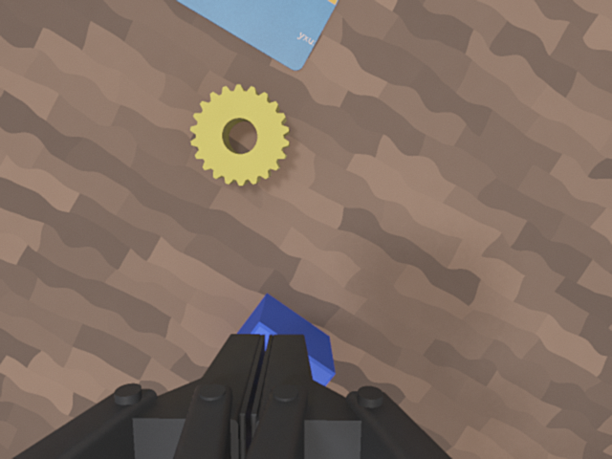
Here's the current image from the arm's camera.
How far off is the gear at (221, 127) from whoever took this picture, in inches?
approx. 5.8 in
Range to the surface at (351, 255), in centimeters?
approx. 17.2 cm
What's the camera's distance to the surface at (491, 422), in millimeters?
approx. 185 mm
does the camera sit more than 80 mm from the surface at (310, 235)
yes
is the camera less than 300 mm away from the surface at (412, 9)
yes
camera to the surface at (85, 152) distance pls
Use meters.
approx. 0.164 m
